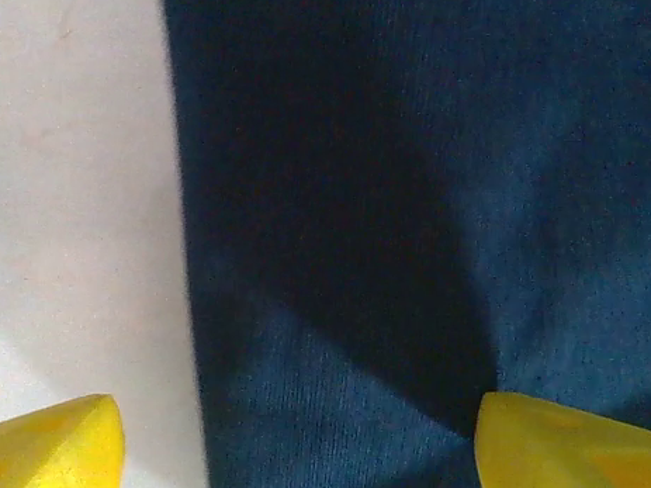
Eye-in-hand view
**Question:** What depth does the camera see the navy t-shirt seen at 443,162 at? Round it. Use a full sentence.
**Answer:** Along the camera's viewing axis, the navy t-shirt seen at 443,162 is 11 cm out.

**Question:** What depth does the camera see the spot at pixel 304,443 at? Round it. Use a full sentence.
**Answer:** Along the camera's viewing axis, the spot at pixel 304,443 is 13 cm out.

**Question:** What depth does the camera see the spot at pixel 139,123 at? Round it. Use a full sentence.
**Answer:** Along the camera's viewing axis, the spot at pixel 139,123 is 12 cm out.

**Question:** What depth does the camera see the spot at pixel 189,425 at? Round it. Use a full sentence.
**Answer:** Along the camera's viewing axis, the spot at pixel 189,425 is 14 cm out.

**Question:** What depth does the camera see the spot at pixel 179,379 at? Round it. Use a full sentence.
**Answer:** Along the camera's viewing axis, the spot at pixel 179,379 is 14 cm out.

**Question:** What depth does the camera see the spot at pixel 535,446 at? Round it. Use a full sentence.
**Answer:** Along the camera's viewing axis, the spot at pixel 535,446 is 8 cm out.

